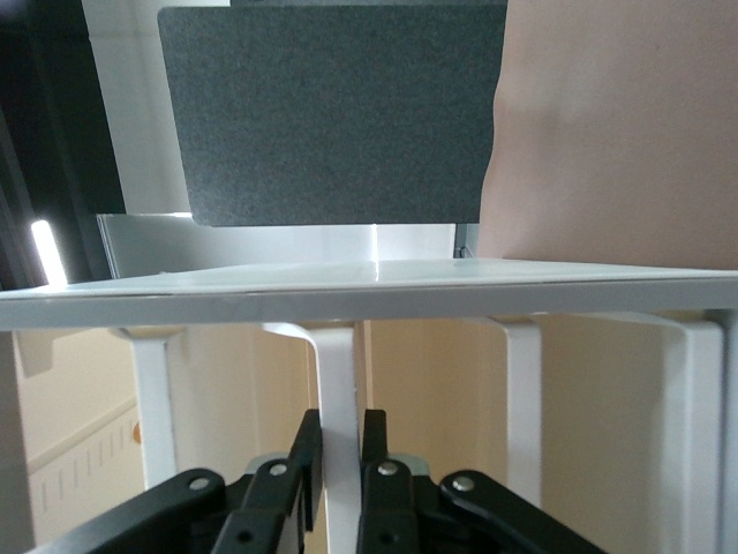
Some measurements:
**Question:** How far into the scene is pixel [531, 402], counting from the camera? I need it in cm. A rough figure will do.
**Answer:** 16 centimeters

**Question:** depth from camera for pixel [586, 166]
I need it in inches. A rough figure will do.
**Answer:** 12 inches

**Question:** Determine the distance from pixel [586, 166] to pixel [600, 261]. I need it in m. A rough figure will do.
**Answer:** 0.07 meters

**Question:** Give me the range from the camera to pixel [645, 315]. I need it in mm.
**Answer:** 166 millimeters

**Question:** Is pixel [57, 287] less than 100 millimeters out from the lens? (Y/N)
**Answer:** N

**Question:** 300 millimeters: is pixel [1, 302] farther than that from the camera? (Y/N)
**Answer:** N

